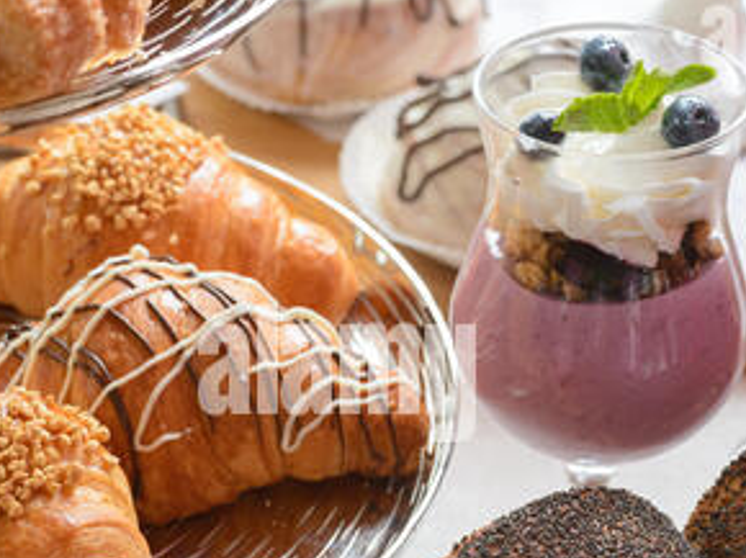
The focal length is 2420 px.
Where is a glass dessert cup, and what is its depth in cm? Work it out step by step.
Location: (598, 276)
Edges: (603, 24), (603, 482)
Span in the image = 482 - 24 = 458 px
Physical span ≈ 12.5 cm
Depth = focal length · physical span / span in the image = 2420 · 12.5 / 458 = 66.0 cm
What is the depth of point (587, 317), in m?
0.656
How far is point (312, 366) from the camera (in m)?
0.665
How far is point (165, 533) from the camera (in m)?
0.655
